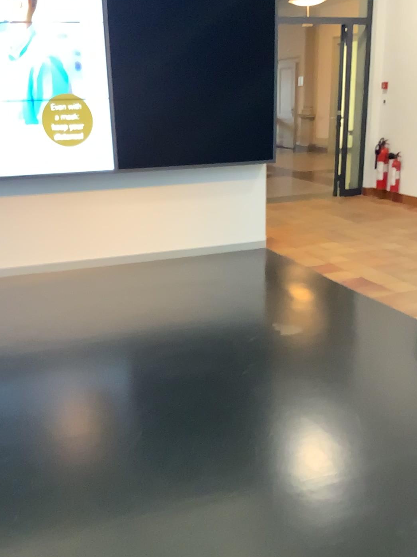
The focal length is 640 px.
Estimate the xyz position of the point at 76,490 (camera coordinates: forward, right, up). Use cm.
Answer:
(253, -53, -85)

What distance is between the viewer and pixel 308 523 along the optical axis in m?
2.31

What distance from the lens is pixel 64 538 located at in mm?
2247

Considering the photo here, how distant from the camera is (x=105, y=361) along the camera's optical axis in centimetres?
380

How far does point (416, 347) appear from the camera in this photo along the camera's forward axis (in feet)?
12.8

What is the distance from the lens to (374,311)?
456cm

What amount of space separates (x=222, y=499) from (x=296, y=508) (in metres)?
0.29

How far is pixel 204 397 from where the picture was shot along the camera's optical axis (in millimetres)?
3316

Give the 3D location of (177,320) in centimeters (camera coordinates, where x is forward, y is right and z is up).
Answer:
(450, -22, -30)

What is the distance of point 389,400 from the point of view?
10.6 ft

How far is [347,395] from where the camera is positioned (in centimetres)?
331

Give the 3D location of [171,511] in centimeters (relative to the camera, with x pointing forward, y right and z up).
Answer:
(239, -14, -89)

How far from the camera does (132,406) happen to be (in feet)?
10.6

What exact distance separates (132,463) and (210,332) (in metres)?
1.63
